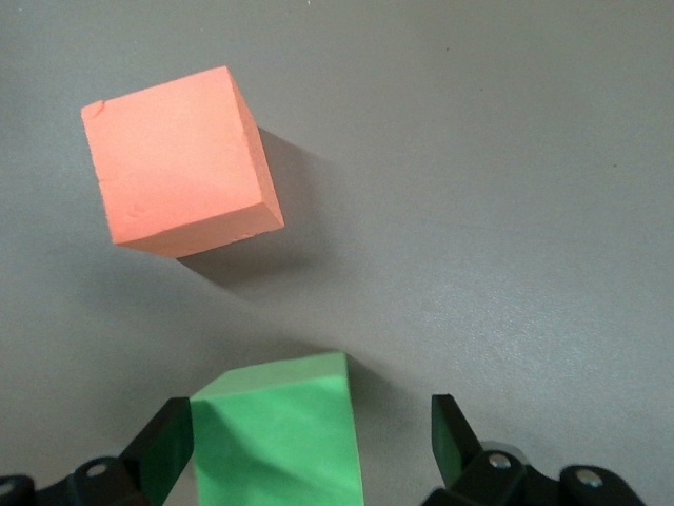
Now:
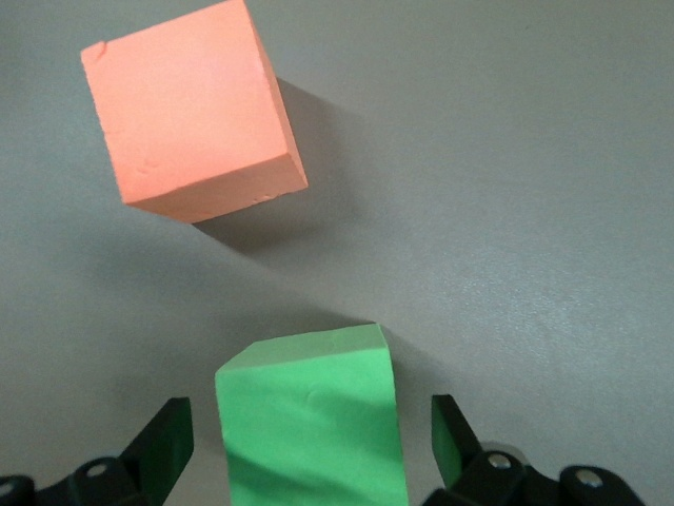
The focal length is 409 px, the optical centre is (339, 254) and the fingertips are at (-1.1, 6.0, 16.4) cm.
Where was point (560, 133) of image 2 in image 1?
[511, 182]
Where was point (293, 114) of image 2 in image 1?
[272, 160]
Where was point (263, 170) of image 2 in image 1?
[241, 215]
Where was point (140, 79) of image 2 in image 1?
[133, 134]
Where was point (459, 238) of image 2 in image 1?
[421, 276]
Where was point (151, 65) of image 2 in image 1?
[143, 122]
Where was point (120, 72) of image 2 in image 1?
[115, 127]
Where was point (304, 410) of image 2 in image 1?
[270, 429]
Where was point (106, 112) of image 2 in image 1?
[101, 162]
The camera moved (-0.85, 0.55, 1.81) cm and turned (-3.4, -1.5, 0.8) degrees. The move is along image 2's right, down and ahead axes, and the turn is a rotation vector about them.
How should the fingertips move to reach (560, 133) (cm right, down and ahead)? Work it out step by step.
Match in image 1: (511, 182)
Lens distortion: small
Without the rotation = (511, 182) rotated by (3.4, 1.5, -0.8) degrees = (525, 153)
Disparity in x = 525 − 560 = -35 px
Pixels from centre = 525 − 339 = 186 px
Depth = (focal length × move right − pixels from centre × move ahead) / disparity = (409 × (-0.85) − 186 × 1.81) / (-35) = (-347.65 − 336.66) / (-35) = -684.31 / (-35) = 19.6 cm
Right of the camera = (x − centre x) × depth / focal length = (560 − 339) × 19.6 / 409 = 10.6 cm
Down from the camera = (y − centre y) × depth / focal length = (133 − 254) × 19.6 / 409 = -5.8 cm
From the fingertips = (right, down, depth) − fingertips = (10.6, -5.8, 19.6) − (-1.1, 6.0, 16.4) = (11.7, -11.8, 3.2) cm
Between the fingers? no
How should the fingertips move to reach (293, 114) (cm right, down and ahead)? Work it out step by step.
Match in image 1: (272, 160)
Lens distortion: small
Without the rotation = (272, 160) rotated by (3.4, 1.5, -0.8) degrees = (281, 135)
Disparity in y = 135 − 114 = 21 px
Pixels from centre = 135 − 254 = -119 px
Depth = (focal length × move down − pixels from centre × move ahead) / disparity = (409 × 0.55 − (-119) × 1.81) / 21 = (224.95 − (-215.39)) / 21 = 440.34 / 21 = 21.0 cm
Right of the camera = (x − centre x) × depth / focal length = (293 − 339) × 21.0 / 409 = -2.4 cm
Down from the camera = (y − centre y) × depth / focal length = (114 − 254) × 21.0 / 409 = -7.2 cm
From the fingertips = (right, down, depth) − fingertips = (-2.4, -7.2, 21.0) − (-1.1, 6.0, 16.4) = (-1.3, -13.2, 4.6) cm
Between the fingers? no
